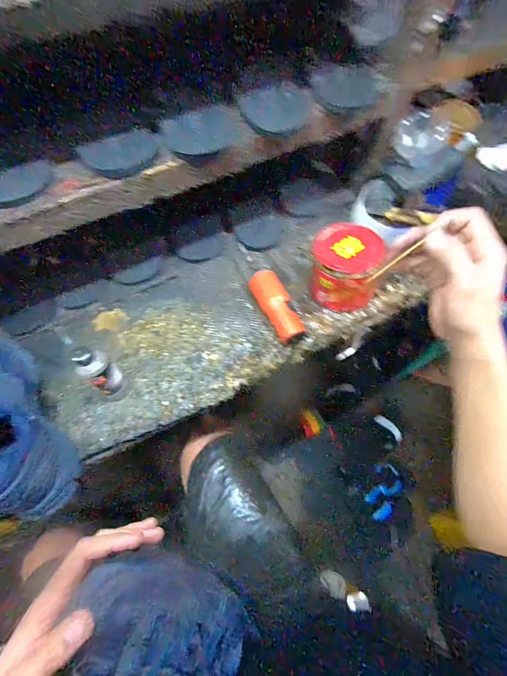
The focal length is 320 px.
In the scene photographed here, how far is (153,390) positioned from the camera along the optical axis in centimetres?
48.0

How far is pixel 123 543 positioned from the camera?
0.30m

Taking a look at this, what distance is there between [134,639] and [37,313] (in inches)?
16.83

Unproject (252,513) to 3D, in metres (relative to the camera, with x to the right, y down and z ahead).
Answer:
(-0.003, 0.278, 0.508)

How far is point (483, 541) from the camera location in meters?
0.34

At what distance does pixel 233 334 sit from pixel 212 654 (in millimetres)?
382

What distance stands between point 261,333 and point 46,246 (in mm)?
335

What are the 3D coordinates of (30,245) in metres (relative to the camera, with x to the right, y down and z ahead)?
(-0.298, -0.123, 0.423)

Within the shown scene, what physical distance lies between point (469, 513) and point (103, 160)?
61.3cm

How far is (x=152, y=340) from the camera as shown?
0.52 metres

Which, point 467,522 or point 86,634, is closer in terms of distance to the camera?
point 86,634

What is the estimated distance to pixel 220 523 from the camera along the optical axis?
0.50m

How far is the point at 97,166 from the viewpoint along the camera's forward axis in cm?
41.8

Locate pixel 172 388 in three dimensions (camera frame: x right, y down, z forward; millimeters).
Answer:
(-123, 77, 482)

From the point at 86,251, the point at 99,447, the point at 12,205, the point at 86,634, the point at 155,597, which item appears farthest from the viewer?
the point at 86,251

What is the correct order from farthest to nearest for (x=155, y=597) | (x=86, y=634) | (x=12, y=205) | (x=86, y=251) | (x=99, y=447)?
(x=86, y=251) > (x=99, y=447) > (x=12, y=205) > (x=155, y=597) > (x=86, y=634)

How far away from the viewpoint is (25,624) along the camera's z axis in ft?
0.82

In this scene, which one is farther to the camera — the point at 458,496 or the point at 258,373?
the point at 258,373

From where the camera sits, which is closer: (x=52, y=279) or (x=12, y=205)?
(x=12, y=205)

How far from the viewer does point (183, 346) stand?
51.0 centimetres

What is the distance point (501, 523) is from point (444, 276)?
261mm

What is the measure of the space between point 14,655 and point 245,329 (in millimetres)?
411

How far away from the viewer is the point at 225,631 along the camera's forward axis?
1.154ft
